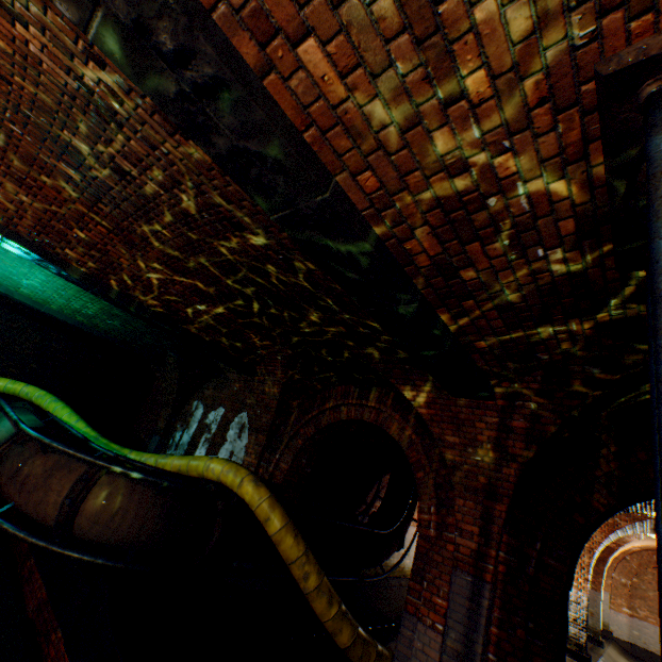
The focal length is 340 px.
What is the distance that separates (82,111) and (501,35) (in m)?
2.98

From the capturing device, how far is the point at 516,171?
1954 mm

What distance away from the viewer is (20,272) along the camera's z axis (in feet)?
25.2

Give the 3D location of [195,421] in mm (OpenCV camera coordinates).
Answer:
(-4165, 2814, 10437)

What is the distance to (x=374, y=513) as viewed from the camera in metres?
9.78

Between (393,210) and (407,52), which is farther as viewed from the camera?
(393,210)

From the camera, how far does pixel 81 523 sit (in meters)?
4.53

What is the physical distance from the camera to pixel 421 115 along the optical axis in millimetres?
1775

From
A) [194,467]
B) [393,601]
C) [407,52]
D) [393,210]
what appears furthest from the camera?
[393,601]

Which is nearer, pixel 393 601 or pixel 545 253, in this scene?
pixel 545 253

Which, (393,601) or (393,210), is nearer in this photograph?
(393,210)

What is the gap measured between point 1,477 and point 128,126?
5592 mm

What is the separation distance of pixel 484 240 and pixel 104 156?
135 inches

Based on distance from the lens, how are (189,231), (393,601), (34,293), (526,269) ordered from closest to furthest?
(526,269), (189,231), (34,293), (393,601)

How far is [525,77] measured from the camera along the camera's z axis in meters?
1.57

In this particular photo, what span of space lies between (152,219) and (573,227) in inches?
161

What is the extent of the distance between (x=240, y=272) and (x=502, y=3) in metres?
3.65

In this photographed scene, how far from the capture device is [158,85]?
5.84 feet

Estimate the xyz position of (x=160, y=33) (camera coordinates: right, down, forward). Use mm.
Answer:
(-764, -1330, 1538)

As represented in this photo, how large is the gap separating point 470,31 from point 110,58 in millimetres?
1730

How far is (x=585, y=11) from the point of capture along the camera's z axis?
136 centimetres

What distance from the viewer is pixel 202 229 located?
376 cm

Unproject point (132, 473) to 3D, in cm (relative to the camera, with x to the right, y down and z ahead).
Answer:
(-278, 200, 475)
